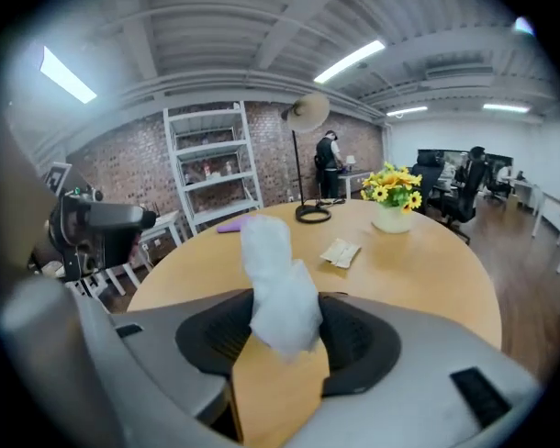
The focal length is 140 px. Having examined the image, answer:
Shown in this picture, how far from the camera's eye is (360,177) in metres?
3.855

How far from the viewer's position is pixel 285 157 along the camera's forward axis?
101.65 inches

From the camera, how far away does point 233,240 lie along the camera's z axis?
487mm

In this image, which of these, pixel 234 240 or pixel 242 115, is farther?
pixel 242 115

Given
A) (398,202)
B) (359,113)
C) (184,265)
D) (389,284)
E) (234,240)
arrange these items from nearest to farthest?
(389,284) < (398,202) < (184,265) < (234,240) < (359,113)

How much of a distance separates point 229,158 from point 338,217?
2.194 metres

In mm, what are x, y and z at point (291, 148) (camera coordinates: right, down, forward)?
(222, -1536, 2591)

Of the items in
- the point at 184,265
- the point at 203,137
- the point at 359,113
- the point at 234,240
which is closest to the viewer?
the point at 184,265

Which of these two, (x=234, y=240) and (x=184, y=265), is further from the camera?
(x=234, y=240)

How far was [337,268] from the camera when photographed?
25.9cm

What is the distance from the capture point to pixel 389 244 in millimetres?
280

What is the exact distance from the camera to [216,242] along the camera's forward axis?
0.505 metres

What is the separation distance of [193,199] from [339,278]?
2372mm

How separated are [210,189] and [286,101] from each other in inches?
89.58

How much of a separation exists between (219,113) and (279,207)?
5.128 ft

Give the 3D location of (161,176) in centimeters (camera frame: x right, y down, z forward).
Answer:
(-183.3, -72.0, 170.9)

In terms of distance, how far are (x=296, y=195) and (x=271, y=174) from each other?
0.709m

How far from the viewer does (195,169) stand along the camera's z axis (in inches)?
75.26

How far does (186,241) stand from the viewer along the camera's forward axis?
57.8cm

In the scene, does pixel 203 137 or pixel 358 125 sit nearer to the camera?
pixel 203 137

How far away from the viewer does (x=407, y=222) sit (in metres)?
0.302

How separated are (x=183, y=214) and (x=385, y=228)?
249.5 cm

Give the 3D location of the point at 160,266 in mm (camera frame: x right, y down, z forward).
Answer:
(-428, 152, 399)
